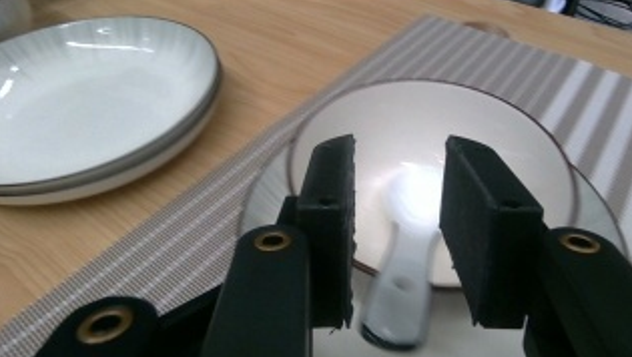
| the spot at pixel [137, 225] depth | 10 in. |
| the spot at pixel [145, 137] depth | 11 in. |
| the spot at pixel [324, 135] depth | 8 in. |
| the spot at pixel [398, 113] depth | 8 in. |
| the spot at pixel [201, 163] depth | 11 in. |
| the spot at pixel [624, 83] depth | 13 in. |
